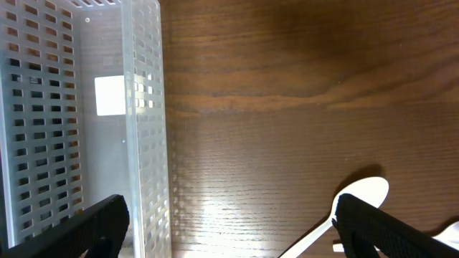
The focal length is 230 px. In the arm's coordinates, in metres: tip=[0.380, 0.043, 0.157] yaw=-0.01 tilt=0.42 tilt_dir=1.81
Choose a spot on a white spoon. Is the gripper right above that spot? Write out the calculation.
White spoon: pixel (368, 189)
Where the gripper would land: (244, 155)
Error right in the image ≈ 0.127 m
Error up in the image ≈ -0.031 m
Image right, in the arm's axes = (cos(yaw), sin(yaw)) = (cos(-0.01), sin(-0.01)) = (1.000, -0.010)
Image up, in the arm's axes = (-sin(yaw), cos(yaw)) = (0.010, 1.000)
Move = error right × image right + error up × image up = 0.127 × (1.000, -0.010) + (-0.031) × (0.010, 1.000) = (0.127, -0.032) m
New position = tip + move = (0.380, 0.043) + (0.127, -0.032) = (0.507, 0.011) m
Distance to move = √(0.127² + (-0.032)²) = 0.131 m
Lined up (within 0.02 m)? 0.131 ≥ 0.02, so no
